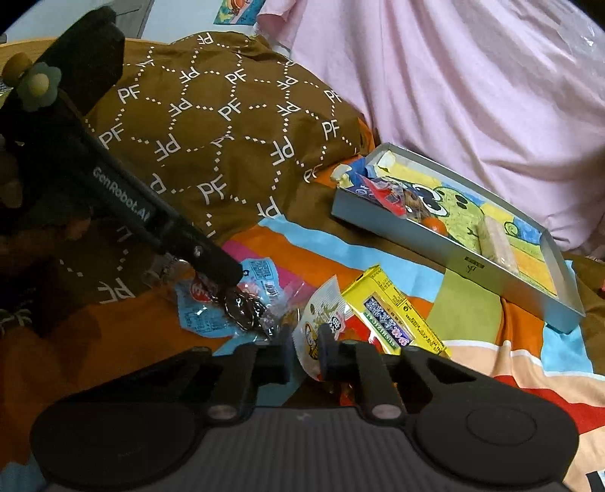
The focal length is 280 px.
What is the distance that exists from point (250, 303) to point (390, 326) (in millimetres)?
113

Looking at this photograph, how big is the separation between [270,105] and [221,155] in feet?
0.362

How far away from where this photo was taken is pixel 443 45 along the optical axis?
0.365 metres

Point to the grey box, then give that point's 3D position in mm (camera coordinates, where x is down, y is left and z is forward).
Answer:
(491,273), at (11, -196, 246)

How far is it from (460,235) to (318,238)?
0.642ft

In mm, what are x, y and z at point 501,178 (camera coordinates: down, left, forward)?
(-151, -356, 398)

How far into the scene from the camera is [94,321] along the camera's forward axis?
0.465 ft

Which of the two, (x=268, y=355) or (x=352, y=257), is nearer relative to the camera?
(x=268, y=355)

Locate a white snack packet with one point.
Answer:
[321, 322]

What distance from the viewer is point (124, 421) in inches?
1.76

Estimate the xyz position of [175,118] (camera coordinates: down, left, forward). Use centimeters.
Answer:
(-18.4, 16.5, 29.6)

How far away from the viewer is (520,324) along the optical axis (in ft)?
0.759

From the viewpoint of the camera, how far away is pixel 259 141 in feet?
0.962

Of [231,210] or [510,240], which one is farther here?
[510,240]

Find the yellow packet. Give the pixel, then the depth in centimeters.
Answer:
(393, 318), 22.1 centimeters

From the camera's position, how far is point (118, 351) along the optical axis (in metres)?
0.142

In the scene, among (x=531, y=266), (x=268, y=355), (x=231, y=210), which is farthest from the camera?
(x=531, y=266)

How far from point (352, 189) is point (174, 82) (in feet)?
0.975

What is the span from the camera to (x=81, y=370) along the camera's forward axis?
116 mm

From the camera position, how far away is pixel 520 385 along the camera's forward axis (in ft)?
0.601
